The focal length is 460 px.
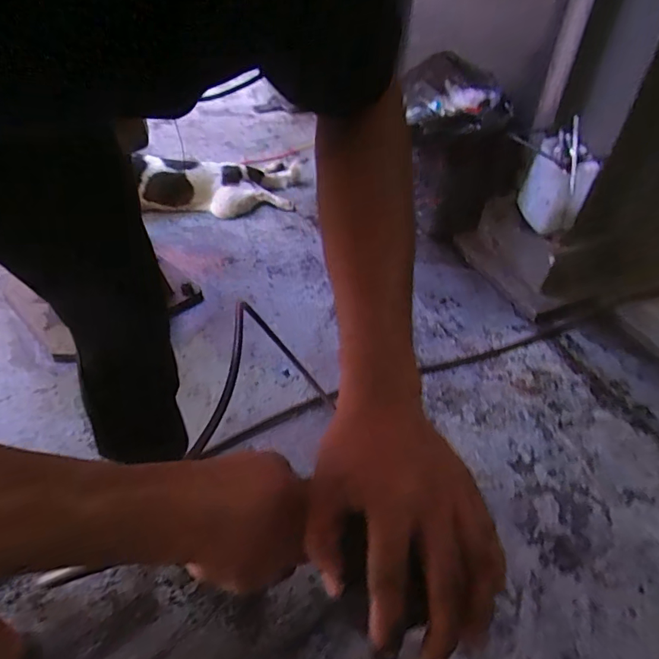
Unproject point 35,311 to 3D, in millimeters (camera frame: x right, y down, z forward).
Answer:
(-713, -44, 1109)

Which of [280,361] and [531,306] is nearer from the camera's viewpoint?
[280,361]

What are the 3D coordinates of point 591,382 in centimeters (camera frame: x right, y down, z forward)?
(59.0, 11.8, 103.0)

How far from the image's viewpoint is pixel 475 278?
1267 millimetres

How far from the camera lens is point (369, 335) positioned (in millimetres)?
322

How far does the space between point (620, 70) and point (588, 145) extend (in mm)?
145

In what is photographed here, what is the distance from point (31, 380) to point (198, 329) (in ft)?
1.22

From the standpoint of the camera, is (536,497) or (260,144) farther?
(260,144)

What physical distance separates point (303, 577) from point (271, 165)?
4.663 feet

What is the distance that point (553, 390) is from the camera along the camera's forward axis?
3.325 feet

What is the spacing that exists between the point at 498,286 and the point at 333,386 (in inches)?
22.08

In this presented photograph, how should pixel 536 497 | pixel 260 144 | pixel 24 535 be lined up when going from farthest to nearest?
pixel 260 144 > pixel 536 497 > pixel 24 535

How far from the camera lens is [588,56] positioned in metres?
1.01

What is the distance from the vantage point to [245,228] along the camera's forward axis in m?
1.45

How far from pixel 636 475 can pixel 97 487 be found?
1005 mm

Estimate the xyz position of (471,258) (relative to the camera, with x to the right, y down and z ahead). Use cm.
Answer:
(40.7, -20.4, 131.6)

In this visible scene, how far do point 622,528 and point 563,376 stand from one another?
32.8 centimetres

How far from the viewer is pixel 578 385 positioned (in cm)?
101.4

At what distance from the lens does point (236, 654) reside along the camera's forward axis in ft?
2.15

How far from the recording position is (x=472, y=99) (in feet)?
3.91

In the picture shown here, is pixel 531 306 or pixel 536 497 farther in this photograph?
pixel 531 306

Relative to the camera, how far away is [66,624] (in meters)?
0.69

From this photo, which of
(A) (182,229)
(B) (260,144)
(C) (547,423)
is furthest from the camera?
(B) (260,144)
